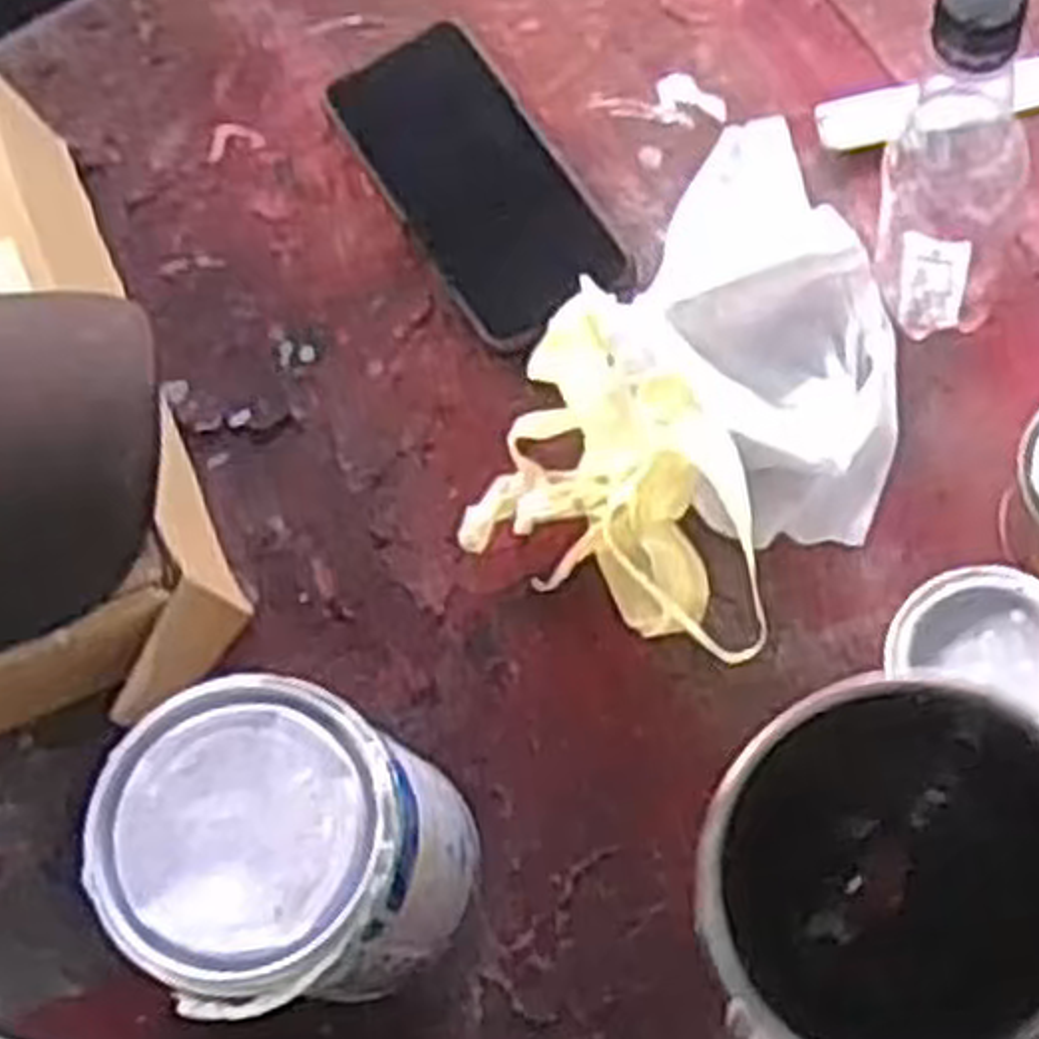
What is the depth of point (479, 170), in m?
0.660
